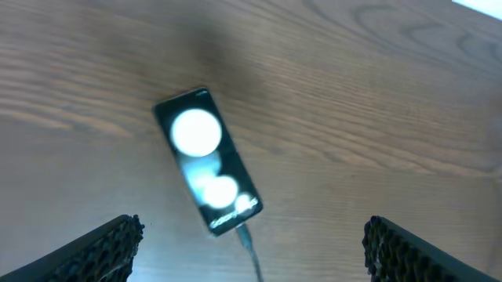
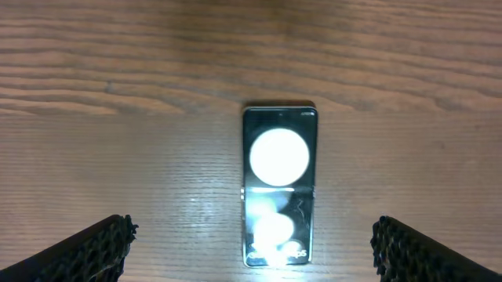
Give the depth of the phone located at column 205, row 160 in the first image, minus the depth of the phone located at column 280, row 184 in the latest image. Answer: 4.9 cm.
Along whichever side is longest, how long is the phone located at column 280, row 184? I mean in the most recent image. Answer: 16.2 cm.
